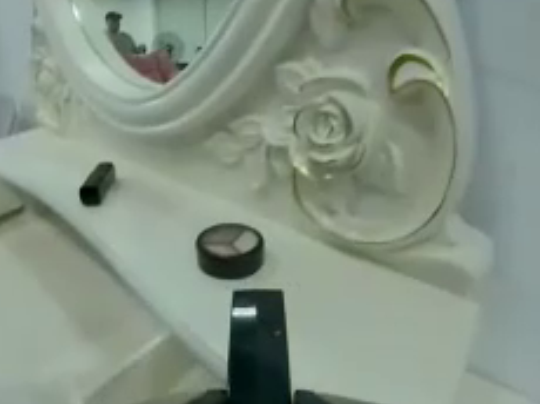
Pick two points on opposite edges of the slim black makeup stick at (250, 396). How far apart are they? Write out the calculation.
Real span ≈ 2.0 cm
Endpoints: (228, 396), (292, 396)
Span in the image = 292 - 228 = 64 px
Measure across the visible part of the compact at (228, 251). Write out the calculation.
Real span ≈ 4.4 cm
Endpoints: (198, 251), (261, 251)
Span in the image = 261 - 198 = 63 px
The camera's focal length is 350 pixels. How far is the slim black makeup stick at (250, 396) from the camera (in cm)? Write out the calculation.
Depth = focal length * real span / span in the image = 350 * 2.0 / 64 = 10.9 cm
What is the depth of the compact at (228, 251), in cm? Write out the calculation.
Depth = focal length * real span / span in the image = 350 * 4.4 / 63 = 24.4 cm
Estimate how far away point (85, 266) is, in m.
0.397
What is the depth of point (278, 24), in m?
0.221
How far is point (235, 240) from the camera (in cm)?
25.5
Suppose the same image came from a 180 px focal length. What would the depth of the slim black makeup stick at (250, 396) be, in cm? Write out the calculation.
Depth = focal length * real span / span in the image = 180 * 2.0 / 64 = 5.6 cm
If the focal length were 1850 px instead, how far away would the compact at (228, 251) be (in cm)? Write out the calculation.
Depth = focal length * real span / span in the image = 1850 * 4.4 / 63 = 129.2 cm
